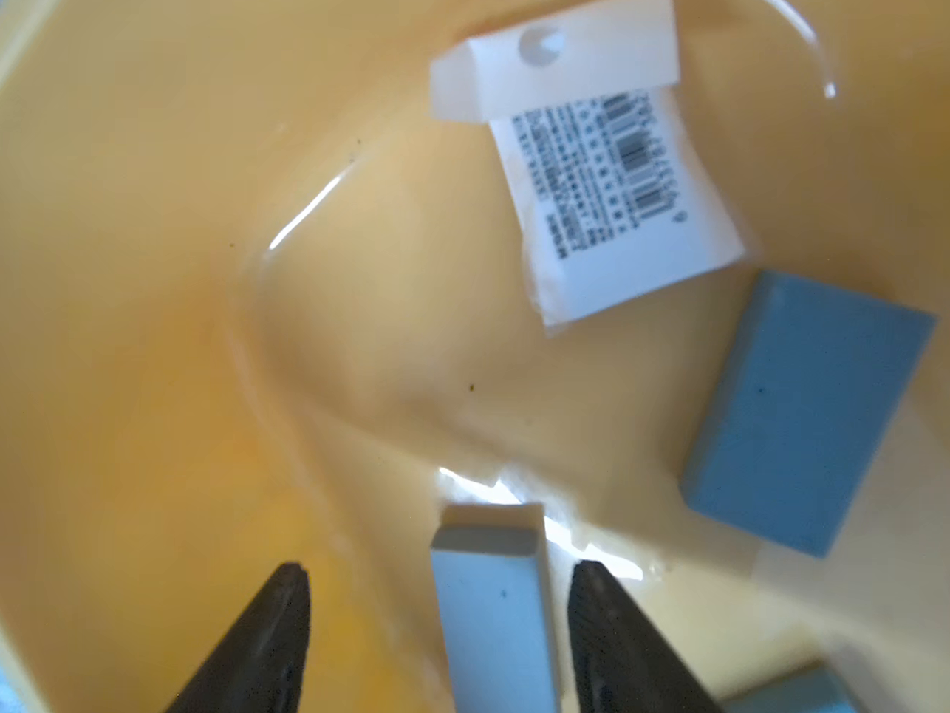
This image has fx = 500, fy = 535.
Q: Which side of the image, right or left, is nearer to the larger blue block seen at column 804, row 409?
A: right
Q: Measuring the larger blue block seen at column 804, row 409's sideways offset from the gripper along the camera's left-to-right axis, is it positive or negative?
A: positive
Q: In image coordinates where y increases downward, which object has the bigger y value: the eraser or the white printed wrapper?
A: the eraser
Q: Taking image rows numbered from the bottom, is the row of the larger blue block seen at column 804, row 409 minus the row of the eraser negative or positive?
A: positive
